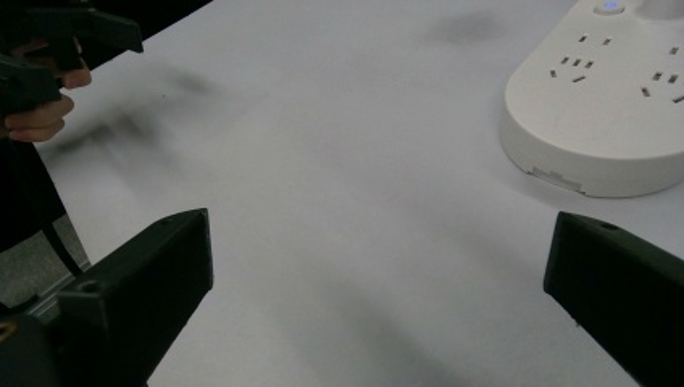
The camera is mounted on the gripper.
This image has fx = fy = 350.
<question>Give an estimate of the distance between the surface at (x=421, y=244) and the surface at (x=97, y=224).</question>
<answer>248 mm</answer>
<question>Which has the lower depth value, the surface at (x=97, y=224) or the surface at (x=626, y=113)?</question>
<answer>The surface at (x=626, y=113)</answer>
<question>Give the depth of the surface at (x=591, y=291) relative to the camera.</question>
<answer>79 mm</answer>
<question>What's the distance from my viewpoint to the surface at (x=271, y=189)?</question>
<answer>245 mm</answer>
<question>What distance is the surface at (x=420, y=179) from the camera at?</question>
<answer>215 mm</answer>
